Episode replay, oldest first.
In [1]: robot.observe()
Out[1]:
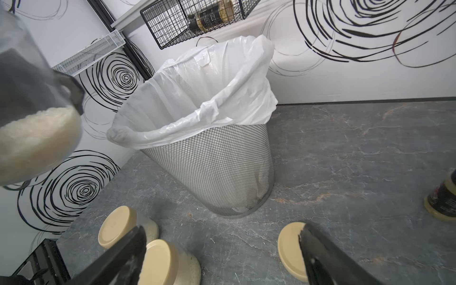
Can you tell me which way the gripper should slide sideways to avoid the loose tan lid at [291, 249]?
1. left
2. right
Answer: 1
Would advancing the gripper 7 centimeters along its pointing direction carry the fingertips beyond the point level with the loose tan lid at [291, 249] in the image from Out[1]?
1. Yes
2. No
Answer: 2
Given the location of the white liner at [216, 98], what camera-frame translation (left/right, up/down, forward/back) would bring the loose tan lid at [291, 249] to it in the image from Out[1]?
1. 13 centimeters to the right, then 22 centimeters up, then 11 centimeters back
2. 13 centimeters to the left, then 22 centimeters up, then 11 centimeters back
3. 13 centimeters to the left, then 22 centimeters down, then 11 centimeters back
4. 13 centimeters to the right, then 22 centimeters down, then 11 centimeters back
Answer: 2
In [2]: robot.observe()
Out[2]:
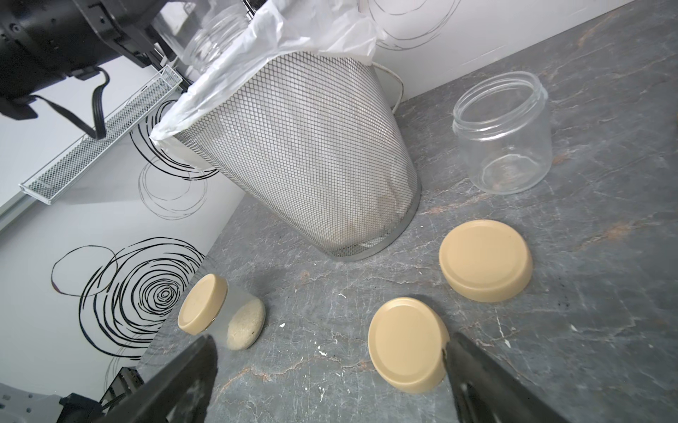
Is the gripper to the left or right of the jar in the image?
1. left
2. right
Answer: 1
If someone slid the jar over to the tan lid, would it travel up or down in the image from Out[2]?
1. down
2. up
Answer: 1
